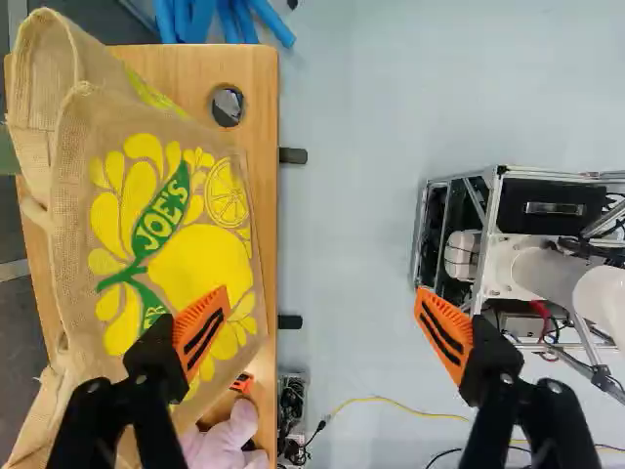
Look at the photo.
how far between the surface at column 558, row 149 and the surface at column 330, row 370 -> 161.9 cm
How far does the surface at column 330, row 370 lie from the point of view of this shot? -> 133.6 cm
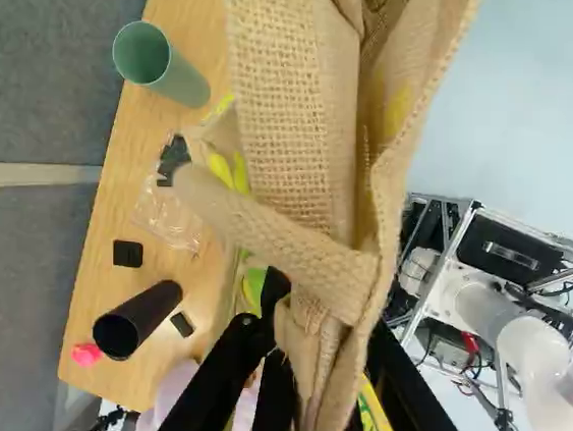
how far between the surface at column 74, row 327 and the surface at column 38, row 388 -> 23.9 cm
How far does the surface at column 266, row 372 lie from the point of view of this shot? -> 10.1 cm
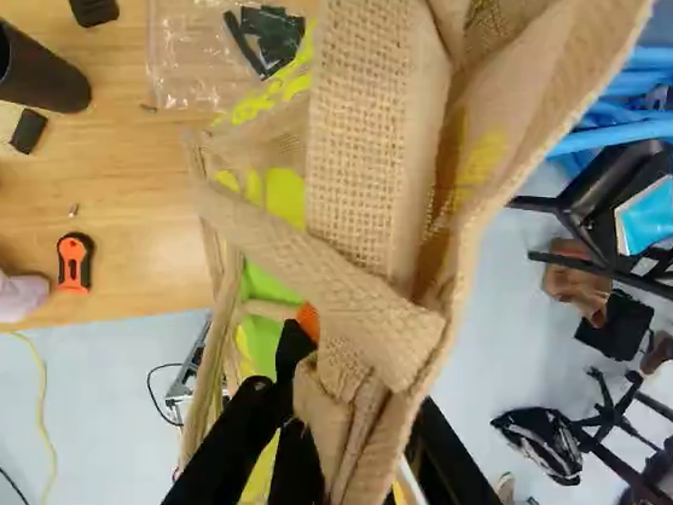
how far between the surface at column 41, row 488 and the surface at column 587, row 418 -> 304.5 cm
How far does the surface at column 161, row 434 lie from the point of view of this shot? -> 130.7 cm
